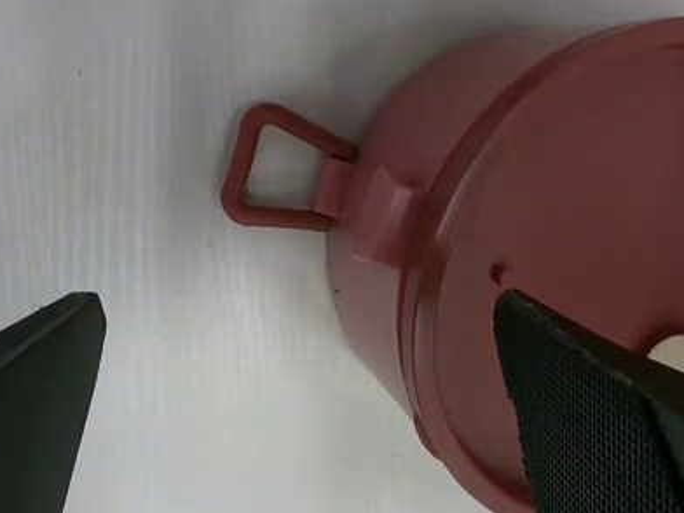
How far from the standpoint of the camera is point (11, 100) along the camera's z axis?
190mm

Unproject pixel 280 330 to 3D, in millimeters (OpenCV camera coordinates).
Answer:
(-22, 25, 235)

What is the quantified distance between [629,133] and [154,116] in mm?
134

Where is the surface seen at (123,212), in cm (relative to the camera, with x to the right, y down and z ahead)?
(-6.9, -1.4, 20.8)

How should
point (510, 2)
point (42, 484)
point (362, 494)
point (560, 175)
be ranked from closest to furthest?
1. point (42, 484)
2. point (560, 175)
3. point (510, 2)
4. point (362, 494)

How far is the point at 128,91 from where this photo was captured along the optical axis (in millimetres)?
199

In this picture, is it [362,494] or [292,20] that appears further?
[362,494]

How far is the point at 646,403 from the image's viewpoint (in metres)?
0.089

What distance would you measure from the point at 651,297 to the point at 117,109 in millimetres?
164

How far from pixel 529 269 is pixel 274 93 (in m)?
0.093

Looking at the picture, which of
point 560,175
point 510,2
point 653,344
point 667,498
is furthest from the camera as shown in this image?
point 510,2

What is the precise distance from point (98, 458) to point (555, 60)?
188mm

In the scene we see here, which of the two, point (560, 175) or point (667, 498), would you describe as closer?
point (667, 498)

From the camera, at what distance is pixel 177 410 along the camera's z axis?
0.761 feet

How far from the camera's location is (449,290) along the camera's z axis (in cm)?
17.5

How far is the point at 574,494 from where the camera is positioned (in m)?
0.111

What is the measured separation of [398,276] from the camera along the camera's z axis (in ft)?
0.575

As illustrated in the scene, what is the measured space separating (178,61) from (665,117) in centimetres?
13.7

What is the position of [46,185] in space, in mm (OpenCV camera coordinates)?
(-90, -21, 199)

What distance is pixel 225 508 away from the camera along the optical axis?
24.8 centimetres

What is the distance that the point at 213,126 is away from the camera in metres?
0.209

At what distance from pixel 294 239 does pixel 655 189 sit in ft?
0.355

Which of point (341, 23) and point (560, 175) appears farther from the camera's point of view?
point (341, 23)
